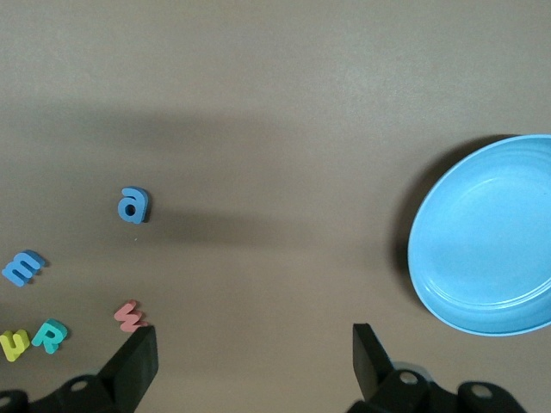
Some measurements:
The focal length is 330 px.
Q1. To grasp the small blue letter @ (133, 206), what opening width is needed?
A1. 1.0 inches

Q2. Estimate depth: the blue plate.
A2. 12.9 inches

